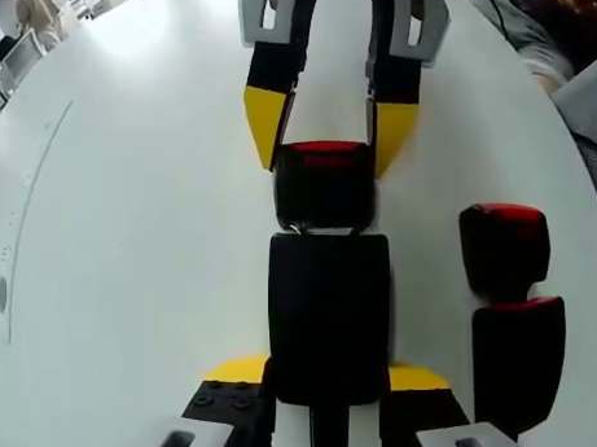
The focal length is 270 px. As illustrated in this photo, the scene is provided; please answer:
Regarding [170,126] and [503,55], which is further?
[503,55]

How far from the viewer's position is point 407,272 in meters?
0.134

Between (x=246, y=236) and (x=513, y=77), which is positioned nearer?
(x=246, y=236)

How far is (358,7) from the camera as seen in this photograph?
235 mm

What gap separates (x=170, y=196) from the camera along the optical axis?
0.160 m

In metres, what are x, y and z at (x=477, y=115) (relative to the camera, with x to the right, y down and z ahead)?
(0.137, -0.086, 0.170)

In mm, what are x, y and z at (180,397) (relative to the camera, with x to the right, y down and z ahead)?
(-66, 92, 117)

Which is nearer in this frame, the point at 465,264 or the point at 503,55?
the point at 465,264

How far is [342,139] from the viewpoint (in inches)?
6.50

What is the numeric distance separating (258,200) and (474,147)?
0.151 metres

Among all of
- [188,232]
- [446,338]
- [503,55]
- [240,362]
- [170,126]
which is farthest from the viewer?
[503,55]

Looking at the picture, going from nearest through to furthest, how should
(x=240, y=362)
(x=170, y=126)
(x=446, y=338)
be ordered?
1. (x=240, y=362)
2. (x=446, y=338)
3. (x=170, y=126)

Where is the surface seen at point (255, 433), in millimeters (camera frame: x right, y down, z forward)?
(-12, 54, 56)

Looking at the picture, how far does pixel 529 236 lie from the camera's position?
105mm

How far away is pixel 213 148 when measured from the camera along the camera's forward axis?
170mm

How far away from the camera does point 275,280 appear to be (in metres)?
0.110

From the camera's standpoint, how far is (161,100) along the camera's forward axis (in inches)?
7.64

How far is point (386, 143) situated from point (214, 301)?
12.2cm

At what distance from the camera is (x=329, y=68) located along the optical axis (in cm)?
19.2

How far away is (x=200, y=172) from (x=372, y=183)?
104mm

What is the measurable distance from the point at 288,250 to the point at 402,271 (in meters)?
0.063

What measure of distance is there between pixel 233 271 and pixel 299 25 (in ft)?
0.425
